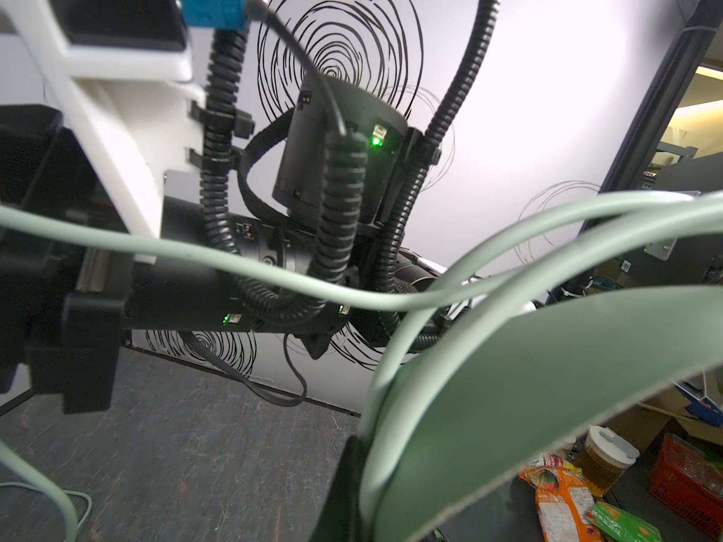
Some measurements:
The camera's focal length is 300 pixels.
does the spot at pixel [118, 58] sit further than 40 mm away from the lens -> yes
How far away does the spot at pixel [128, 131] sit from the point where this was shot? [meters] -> 0.103 m
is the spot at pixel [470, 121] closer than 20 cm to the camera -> no
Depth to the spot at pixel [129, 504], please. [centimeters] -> 49.0 cm
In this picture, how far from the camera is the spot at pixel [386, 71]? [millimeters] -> 569 mm
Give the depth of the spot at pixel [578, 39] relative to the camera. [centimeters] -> 50.5 cm
